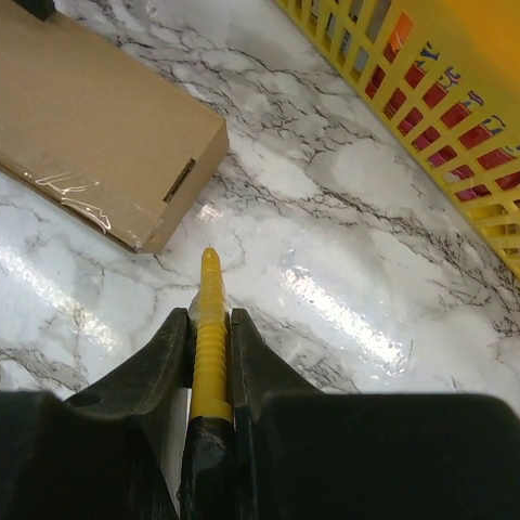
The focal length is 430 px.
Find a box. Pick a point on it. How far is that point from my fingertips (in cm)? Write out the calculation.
Where the fingertips would meet: pixel (211, 318), depth: about 14.9 cm
Box: pixel (61, 111), depth: about 25.4 cm
Forward = object depth - fingertip depth = 25.4 - 14.9 = 10.5 cm
Right of the fingertips: about -9.5 cm
Down from the fingertips: about -11.1 cm
Total distance = sqrt(forward^2 + right^2 + down^2) = sqrt(10.5^2 + (-9.5)^2 + (-11.1)^2) = 18.0 cm
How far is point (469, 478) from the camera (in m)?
0.03
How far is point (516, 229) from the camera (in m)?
0.24
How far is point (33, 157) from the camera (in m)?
0.25
